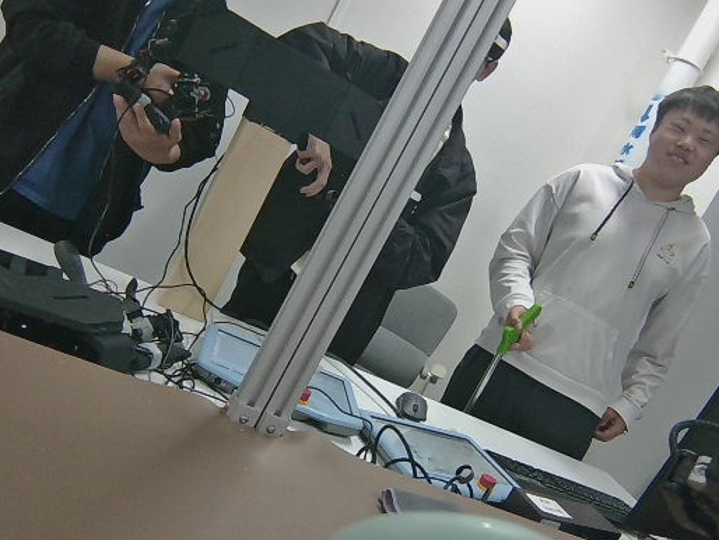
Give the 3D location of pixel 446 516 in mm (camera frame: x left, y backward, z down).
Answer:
(-25, -180, 70)

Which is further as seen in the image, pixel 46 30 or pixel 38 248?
pixel 46 30

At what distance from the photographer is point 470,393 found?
1851 millimetres

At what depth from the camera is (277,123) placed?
4.083 ft

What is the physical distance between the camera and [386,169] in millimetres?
684

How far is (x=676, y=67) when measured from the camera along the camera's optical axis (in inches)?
98.93

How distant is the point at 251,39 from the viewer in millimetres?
1189

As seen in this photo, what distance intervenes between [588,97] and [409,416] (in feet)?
6.554

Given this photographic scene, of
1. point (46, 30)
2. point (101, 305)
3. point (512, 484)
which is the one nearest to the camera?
point (101, 305)

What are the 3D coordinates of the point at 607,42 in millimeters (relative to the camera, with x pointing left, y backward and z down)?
(-1055, -2765, -966)

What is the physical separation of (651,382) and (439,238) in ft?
2.408

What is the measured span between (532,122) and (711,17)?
0.763 metres

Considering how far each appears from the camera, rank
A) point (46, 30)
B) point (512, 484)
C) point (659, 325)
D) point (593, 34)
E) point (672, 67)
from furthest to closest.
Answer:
point (593, 34), point (672, 67), point (659, 325), point (46, 30), point (512, 484)

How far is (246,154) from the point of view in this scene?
124.6cm

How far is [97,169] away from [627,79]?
2279 millimetres

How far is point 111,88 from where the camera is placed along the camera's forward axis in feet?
4.860

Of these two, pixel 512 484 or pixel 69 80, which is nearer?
pixel 512 484

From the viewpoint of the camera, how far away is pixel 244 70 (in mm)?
1200

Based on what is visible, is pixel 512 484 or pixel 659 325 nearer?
pixel 512 484

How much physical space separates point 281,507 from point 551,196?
1469mm

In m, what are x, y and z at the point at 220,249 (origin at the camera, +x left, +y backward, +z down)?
(0.270, -1.279, -0.039)

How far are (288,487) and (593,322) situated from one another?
128.7 cm

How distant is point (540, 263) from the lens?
182.8cm
